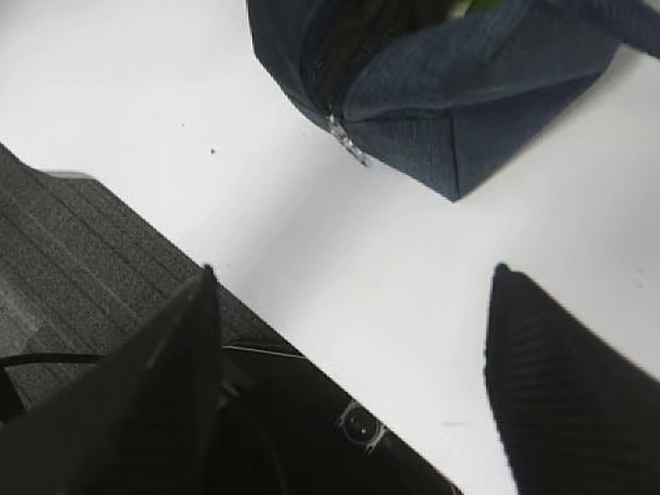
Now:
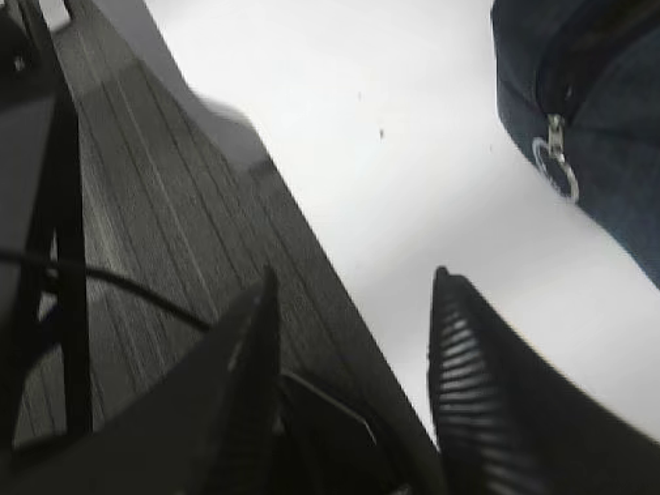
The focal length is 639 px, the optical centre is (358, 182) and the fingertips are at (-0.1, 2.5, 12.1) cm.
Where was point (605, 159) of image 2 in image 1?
[379, 136]
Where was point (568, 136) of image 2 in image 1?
[346, 127]
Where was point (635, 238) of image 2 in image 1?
[422, 176]
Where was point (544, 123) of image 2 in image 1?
[325, 121]
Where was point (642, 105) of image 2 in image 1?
[383, 103]
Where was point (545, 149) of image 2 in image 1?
[337, 136]
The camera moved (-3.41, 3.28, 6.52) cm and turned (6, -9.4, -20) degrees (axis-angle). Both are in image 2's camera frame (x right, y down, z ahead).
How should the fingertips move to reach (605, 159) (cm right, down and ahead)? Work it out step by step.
Same point in image 1: (379, 136)
Lens distortion: small
Without the rotation = (379, 136) rotated by (-6, 9.4, 20) degrees = (486, 230)
Shift in x = 486 - 605 = -119 px
Pixels from centre = 486 - 358 = 128 px
Depth = (focal length * move right - pixels from centre * move ahead) / shift = (639 * (-3.41) - 128 * 6.52) / (-119) = (-2178.99 - 834.56) / (-119) = -3013.55 / (-119) = 25.3 cm
Right of the camera = (x - centre x) * depth / focal length = (605 - 358) * 25.3 / 639 = 9.8 cm
Down from the camera = (y - centre y) * depth / focal length = (159 - 182) * 25.3 / 639 = -0.9 cm
Offset = (right, down, depth) - fingertips = (9.8, -0.9, 25.3) - (-0.1, 2.5, 12.1) = (9.9, -3.4, 13.2) cm
If I closed now, would that point be between the fingertips? no
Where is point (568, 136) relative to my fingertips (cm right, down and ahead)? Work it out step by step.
Same point in image 1: (346, 127)
Lens distortion: small
Without the rotation = (346, 127) rotated by (-6, 9.4, 20) degrees = (457, 210)
Shift in x = 457 - 568 = -111 px
Pixels from centre = 457 - 358 = 99 px
Depth = (focal length * move right - pixels from centre * move ahead) / shift = (639 * (-3.41) - 99 * 6.52) / (-111) = (-2178.99 - 645.48) / (-111) = -2824.47 / (-111) = 25.4 cm
Right of the camera = (x - centre x) * depth / focal length = (568 - 358) * 25.4 / 639 = 8.3 cm
Down from the camera = (y - centre y) * depth / focal length = (136 - 182) * 25.4 / 639 = -1.8 cm
Offset = (right, down, depth) - fingertips = (8.3, -1.8, 25.4) - (-0.1, 2.5, 12.1) = (8.4, -4.3, 13.3) cm
If I closed now, would that point be between the fingertips? no
